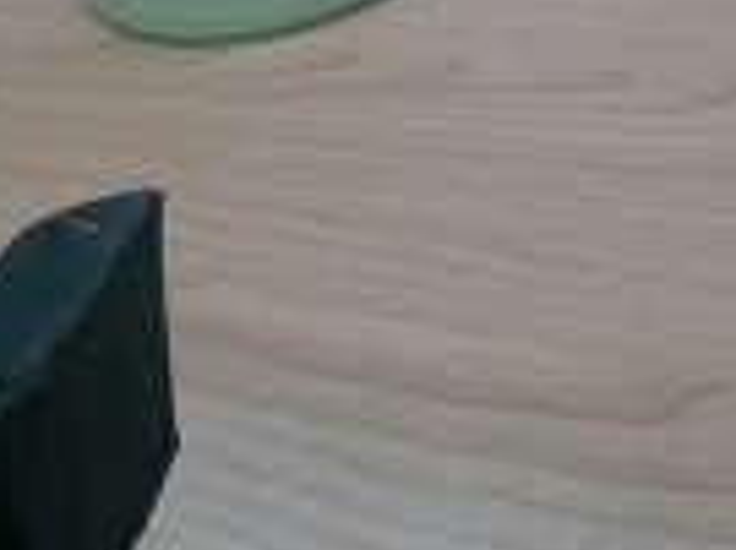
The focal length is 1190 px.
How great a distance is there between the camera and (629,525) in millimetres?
228

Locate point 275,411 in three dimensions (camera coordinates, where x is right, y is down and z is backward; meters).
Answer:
(-0.021, 0.031, -0.273)

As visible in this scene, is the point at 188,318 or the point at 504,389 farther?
the point at 188,318

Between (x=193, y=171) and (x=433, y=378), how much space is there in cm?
11.2

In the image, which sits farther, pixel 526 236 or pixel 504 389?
pixel 526 236

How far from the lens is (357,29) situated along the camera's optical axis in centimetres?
37.0

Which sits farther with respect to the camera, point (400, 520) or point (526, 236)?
point (526, 236)

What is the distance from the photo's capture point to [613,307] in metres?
0.27

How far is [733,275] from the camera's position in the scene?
26.2 centimetres

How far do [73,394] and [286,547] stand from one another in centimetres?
17.5

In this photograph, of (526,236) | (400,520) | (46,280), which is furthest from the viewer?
(526,236)

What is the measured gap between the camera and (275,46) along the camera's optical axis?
37.6 cm

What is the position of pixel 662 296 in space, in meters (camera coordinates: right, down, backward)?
(0.066, 0.005, -0.263)

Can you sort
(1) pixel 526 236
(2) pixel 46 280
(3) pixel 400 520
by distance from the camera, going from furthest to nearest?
(1) pixel 526 236 > (3) pixel 400 520 > (2) pixel 46 280

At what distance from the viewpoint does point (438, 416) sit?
25.8cm

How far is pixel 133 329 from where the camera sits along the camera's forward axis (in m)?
0.09

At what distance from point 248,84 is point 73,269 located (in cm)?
28.4

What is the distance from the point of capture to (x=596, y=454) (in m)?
0.24

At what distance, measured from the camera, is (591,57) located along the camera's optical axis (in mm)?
328

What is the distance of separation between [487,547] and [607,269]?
7.4 cm

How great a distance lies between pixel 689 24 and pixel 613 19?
0.02 m

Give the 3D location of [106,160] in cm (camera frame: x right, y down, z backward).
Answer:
(-7.8, -3.5, -35.7)

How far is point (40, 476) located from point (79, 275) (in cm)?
1.6
